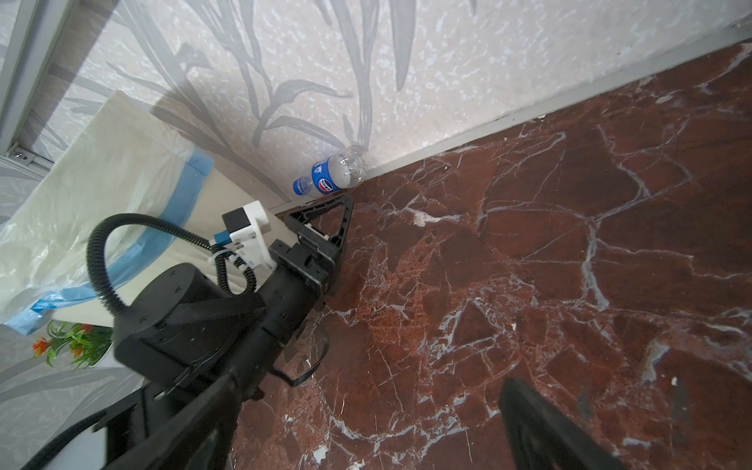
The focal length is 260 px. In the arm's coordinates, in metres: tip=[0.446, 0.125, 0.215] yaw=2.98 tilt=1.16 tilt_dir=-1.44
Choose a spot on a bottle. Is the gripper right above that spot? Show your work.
Bottle: pixel (338, 173)
Spot straight below the gripper: (489, 411)
Offset right in the picture ≈ -0.145 m
Offset up in the picture ≈ 0.319 m
Picture right, in the arm's axes = (cos(yaw), sin(yaw)) = (cos(2.98), sin(2.98)) = (-0.987, 0.161)
Picture up, in the arm's axes = (-sin(yaw), cos(yaw)) = (-0.161, -0.987)
Move = offset right * picture right + offset up * picture up = -0.145 * (-0.987, 0.161) + 0.319 * (-0.161, -0.987) = (0.092, -0.338) m
Goal = tip + move = (0.446, 0.125) + (0.092, -0.338) = (0.538, -0.213) m
Length of the move = sqrt(0.092^2 + (-0.338)^2) = 0.350 m
Lined up (within 0.02 m)? 0.350 >= 0.02, so no
